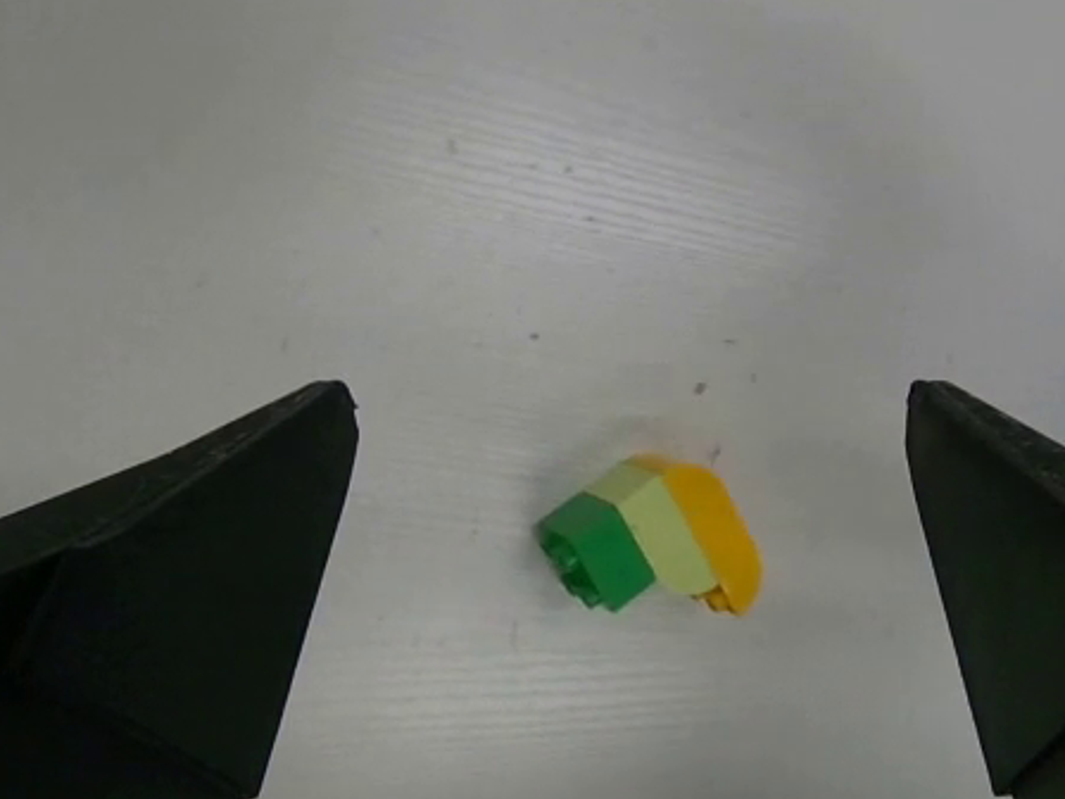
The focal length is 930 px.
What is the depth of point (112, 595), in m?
0.087
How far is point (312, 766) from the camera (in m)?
0.301
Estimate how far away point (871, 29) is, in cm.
40.8
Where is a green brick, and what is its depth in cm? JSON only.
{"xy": [593, 550], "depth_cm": 31.2}
